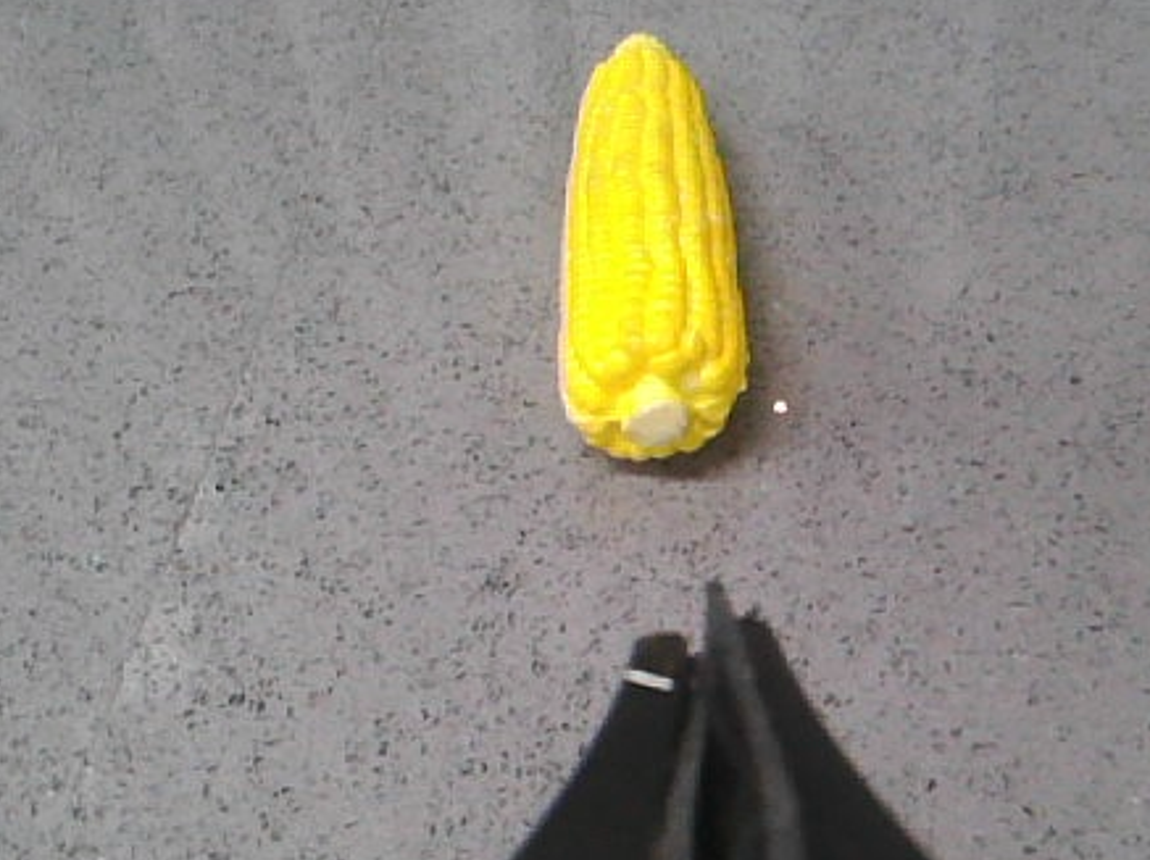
The corn is roughly 4.6 cm across.
In camera coordinates, the corn has a depth of 32.3 cm.
